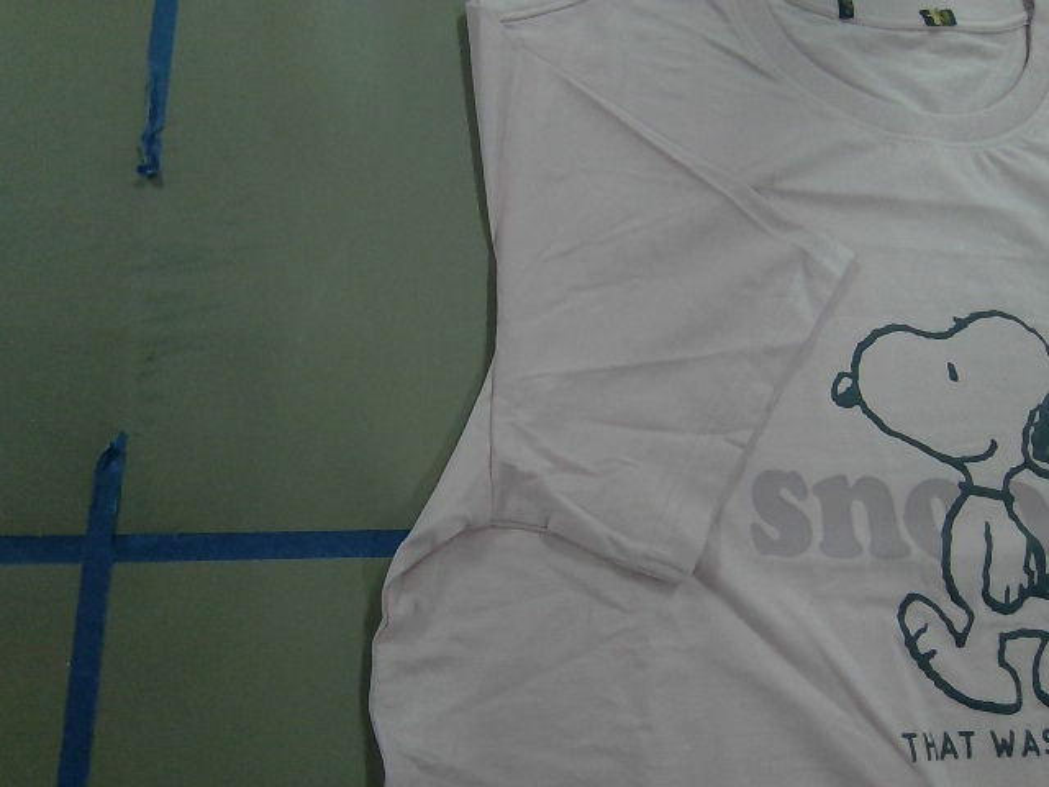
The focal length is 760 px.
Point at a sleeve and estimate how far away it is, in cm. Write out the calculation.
Position in the image: (664, 302)
Opposite edges: (496, 294), (844, 278)
Size in the image = √((844 - 496)² + (294 - 278)²) = 348 px
Actual size ≈ 15.9 cm
Depth = focal length · actual size / size in the image = 760 · 15.9 / 348 = 34.7 cm
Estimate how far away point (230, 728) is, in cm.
26.0
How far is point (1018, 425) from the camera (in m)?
0.338
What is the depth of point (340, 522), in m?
0.285
